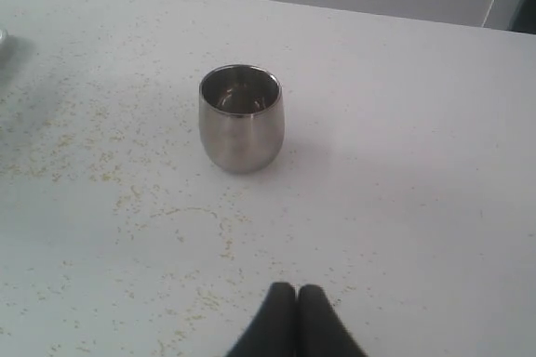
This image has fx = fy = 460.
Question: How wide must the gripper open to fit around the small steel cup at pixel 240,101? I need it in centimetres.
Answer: 6.9

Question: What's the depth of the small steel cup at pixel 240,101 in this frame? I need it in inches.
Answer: 16.0

